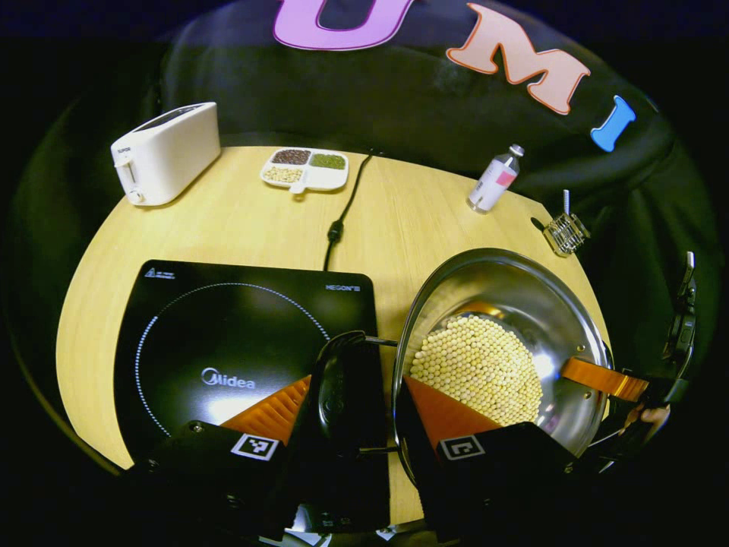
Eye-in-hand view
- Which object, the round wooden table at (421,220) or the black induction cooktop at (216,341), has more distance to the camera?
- The round wooden table.
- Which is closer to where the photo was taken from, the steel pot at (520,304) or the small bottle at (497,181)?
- The steel pot.
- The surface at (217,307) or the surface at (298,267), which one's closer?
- The surface at (217,307).
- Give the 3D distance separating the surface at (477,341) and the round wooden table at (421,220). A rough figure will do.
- 29 cm.
